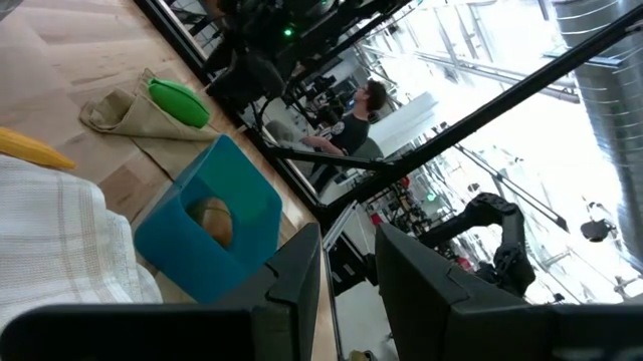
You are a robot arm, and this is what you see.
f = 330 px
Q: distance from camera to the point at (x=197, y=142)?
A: Around 1.6 ft.
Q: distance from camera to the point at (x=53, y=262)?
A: Around 0.6 ft.
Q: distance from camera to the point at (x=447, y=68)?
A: Around 13.5 ft.
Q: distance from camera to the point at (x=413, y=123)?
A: Around 13.6 ft.
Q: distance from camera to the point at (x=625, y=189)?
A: Around 8.3 ft.
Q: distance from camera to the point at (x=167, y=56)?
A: Around 1.9 ft.
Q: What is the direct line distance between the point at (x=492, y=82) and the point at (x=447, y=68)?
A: Around 2.0 ft.
